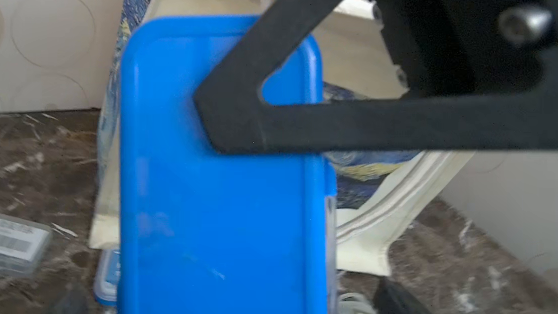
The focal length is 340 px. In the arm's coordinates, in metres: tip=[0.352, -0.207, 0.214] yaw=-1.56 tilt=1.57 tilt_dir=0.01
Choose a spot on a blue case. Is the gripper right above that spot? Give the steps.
Blue case: pixel (221, 297)
Spot straight below the gripper: (230, 301)
Error right in the image ≈ -0.007 m
Error up in the image ≈ -0.012 m
Image right, in the arm's axes = (cos(yaw), sin(yaw)) = (cos(-1.56), sin(-1.56)) = (0.011, -1.000)
Image up, in the arm's axes = (-sin(yaw), cos(yaw)) = (1.000, 0.011)
Move = error right × image right + error up × image up = -0.007 × (0.011, -1.000) + (-0.012) × (1.000, 0.011) = (-0.012, 0.007) m
Target = tip + move = (0.352, -0.207) + (-0.012, 0.007) = (0.340, -0.200) m
Length of the move = √((-0.012)² + 0.007²) = 0.014 m
Lined up (within 0.02 m)? 0.014 < 0.02, so yes
